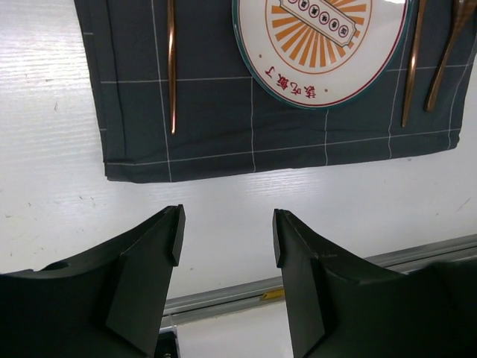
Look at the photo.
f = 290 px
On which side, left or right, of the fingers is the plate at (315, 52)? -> Right.
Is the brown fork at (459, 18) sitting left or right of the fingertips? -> Right.
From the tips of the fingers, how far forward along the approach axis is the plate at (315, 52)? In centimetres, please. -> 23.6 centimetres.
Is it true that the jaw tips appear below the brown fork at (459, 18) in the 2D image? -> Yes.
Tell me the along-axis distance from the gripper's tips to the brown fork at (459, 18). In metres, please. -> 0.295 metres.
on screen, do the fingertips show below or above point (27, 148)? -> Below.
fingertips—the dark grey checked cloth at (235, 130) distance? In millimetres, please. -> 204 millimetres.
